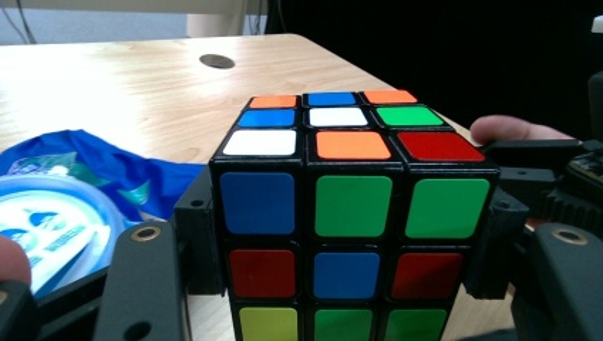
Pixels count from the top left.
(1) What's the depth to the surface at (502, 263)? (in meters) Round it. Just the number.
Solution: 0.07
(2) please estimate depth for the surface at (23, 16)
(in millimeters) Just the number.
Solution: 1127
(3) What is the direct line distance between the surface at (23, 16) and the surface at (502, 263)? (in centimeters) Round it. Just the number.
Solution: 161
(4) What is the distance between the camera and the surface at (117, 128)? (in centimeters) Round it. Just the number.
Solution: 28
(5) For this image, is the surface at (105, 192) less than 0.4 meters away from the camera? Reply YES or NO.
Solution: YES
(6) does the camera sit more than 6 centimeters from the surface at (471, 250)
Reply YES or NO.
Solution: YES
